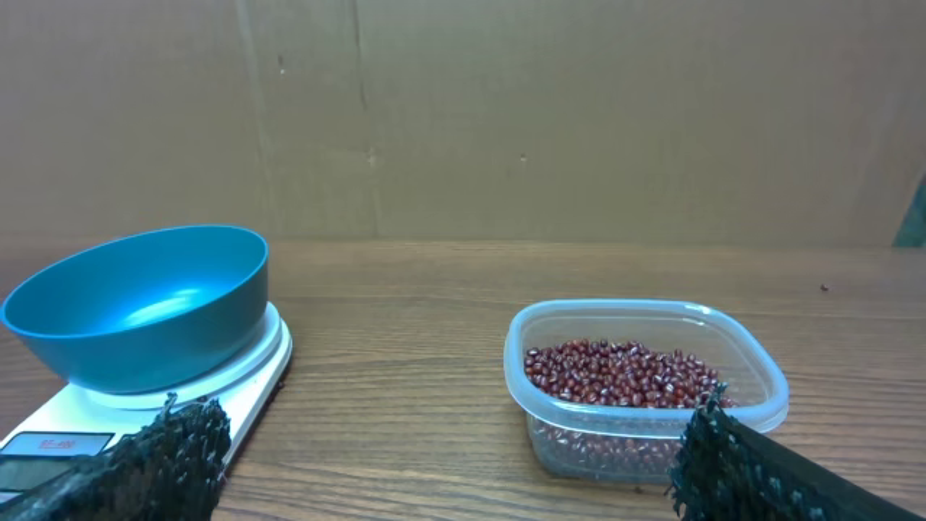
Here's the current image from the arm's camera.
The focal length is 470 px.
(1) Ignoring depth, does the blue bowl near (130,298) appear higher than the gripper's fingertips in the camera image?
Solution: Yes.
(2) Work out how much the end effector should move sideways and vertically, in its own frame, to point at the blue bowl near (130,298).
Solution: 28.2 cm to the left, then 12.5 cm down.
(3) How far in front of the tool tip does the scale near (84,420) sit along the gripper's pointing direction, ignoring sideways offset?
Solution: 17.0 cm.
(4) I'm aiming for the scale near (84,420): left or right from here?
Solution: Left.
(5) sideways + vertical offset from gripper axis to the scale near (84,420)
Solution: 25.7 cm to the left, then 16.2 cm down.
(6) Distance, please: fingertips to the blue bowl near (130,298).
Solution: 41.2 cm.
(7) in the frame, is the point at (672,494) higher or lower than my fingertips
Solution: Lower.
